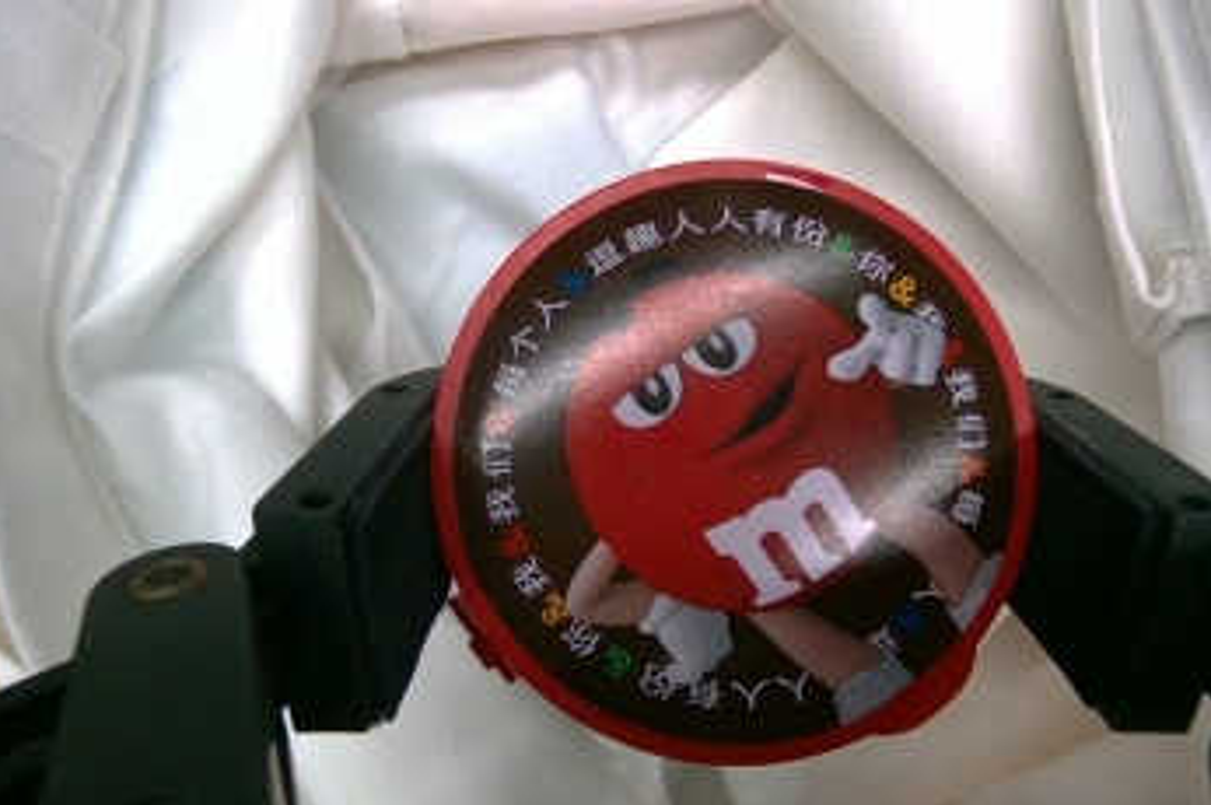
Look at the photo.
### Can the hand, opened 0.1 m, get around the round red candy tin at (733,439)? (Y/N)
Y

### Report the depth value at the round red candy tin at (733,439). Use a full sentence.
The camera sees the round red candy tin at (733,439) at a depth of 3.3 in.

